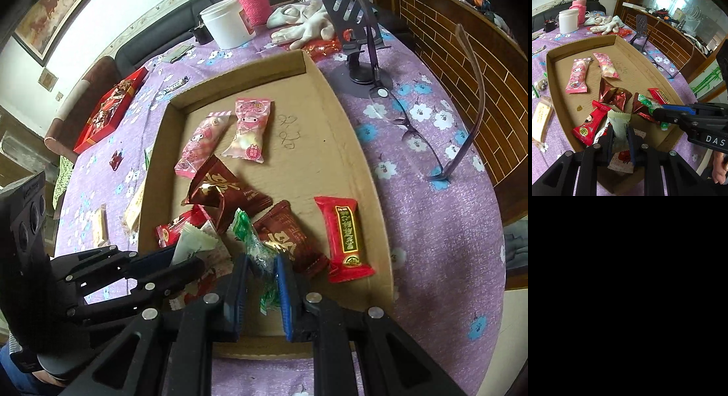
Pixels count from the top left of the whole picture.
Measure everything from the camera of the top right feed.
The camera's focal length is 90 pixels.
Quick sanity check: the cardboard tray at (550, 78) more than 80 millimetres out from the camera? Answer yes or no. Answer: Yes.
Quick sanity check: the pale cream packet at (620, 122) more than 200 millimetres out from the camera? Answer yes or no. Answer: No.
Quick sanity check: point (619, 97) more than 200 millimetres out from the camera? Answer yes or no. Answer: No.
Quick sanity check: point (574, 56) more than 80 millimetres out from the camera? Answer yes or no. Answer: Yes.
